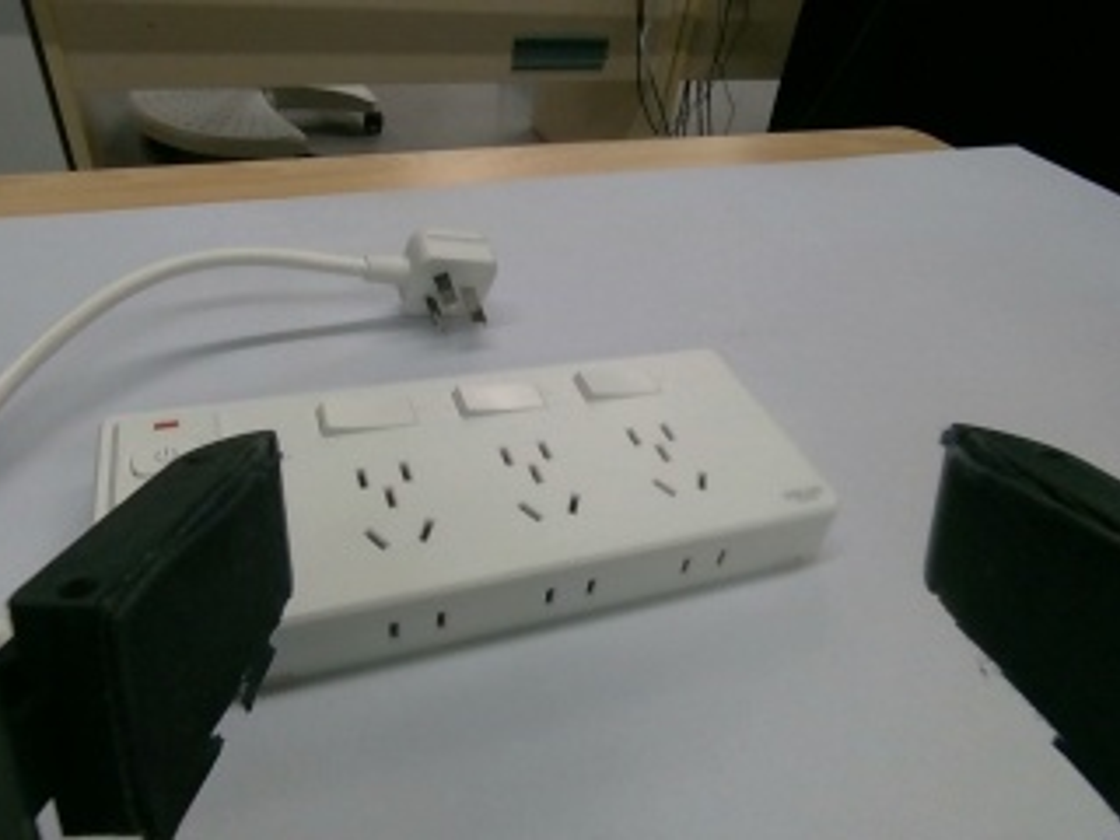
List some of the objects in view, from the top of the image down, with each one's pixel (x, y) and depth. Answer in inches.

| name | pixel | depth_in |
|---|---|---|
| white office chair | [204, 120] | 65.6 |
| white power strip | [425, 516] | 8.4 |

